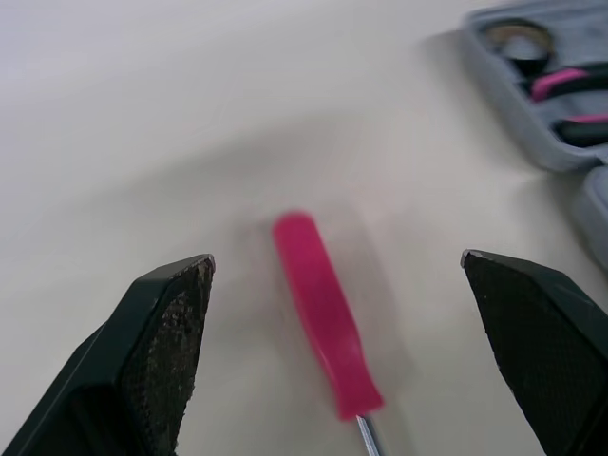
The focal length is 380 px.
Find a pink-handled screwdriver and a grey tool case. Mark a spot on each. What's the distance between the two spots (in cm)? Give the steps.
Pink-handled screwdriver: at (328, 341), depth ~ 14.2 cm
Grey tool case: at (503, 85), depth ~ 20.3 cm
Gap in the image plane ~ 15.7 cm
Depth gap = 20.3 - 14.2 = 6.1 cm
Distance = sqrt(gap in the image plane**2 + depth gap**2) = sqrt(15.7**2 + 6.1**2) = 16.8 cm
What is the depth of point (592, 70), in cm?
20.1
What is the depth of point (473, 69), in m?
0.223
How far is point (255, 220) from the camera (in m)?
0.185
